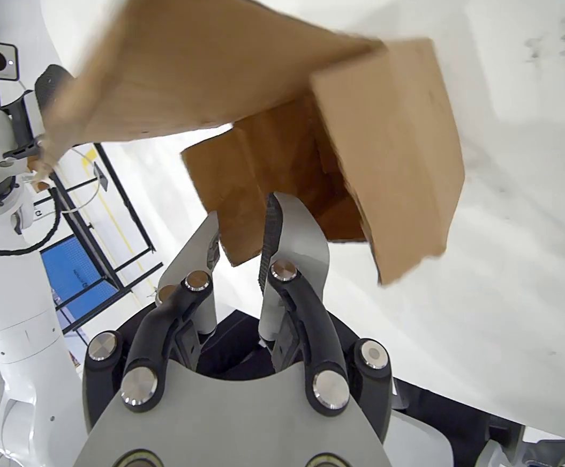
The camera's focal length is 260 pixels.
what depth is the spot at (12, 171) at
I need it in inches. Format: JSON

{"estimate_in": 7.5}

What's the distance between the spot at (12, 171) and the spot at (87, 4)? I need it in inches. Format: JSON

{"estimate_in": 9.8}

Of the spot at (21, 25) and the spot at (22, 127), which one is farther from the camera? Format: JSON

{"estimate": "spot at (21, 25)"}

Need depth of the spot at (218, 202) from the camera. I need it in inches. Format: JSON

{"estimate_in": 5.5}

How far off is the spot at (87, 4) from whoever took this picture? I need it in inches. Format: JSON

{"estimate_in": 10.2}

